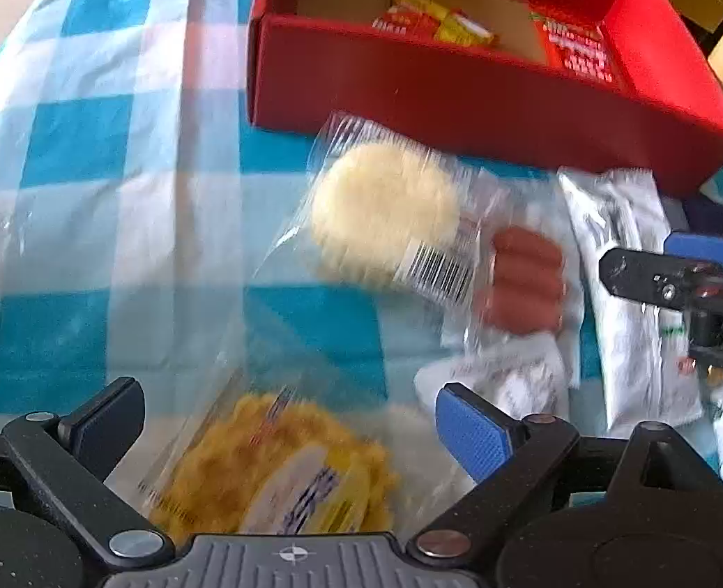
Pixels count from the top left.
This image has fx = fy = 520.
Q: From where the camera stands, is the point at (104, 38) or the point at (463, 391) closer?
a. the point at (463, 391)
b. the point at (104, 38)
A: a
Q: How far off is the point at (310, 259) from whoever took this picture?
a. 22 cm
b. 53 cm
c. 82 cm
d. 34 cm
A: a
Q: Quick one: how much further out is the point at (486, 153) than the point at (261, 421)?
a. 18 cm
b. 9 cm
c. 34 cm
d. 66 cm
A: b
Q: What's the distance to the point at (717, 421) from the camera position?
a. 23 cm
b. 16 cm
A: a
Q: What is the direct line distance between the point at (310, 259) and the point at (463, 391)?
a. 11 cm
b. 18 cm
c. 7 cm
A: a
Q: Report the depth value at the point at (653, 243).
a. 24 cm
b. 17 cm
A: a
